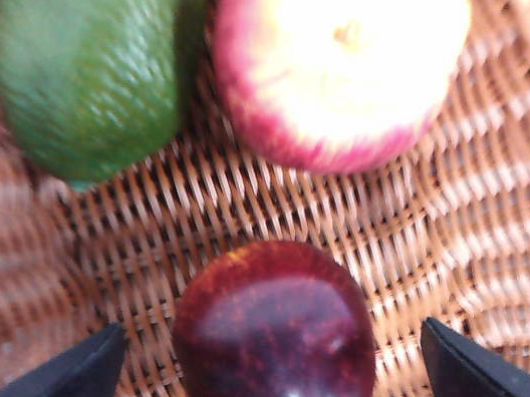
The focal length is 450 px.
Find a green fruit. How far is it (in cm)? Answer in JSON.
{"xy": [87, 67], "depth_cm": 11.6}
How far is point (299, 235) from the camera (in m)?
0.175
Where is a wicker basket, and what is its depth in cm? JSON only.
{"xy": [448, 214], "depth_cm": 17.4}
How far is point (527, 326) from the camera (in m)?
0.162
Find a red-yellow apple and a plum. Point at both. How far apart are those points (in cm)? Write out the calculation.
Red-yellow apple: pixel (342, 64), depth ≈ 11.2 cm
Plum: pixel (276, 355), depth ≈ 11.2 cm
Difference in the image plane ≈ 7.3 cm
Depth difference = 11.2 − 11.2 = 0.0 cm
Distance = √(difference in the image plane² + depth difference²) = √(7.3² + 0.0²) = 7.3 cm
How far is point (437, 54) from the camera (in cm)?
11.5
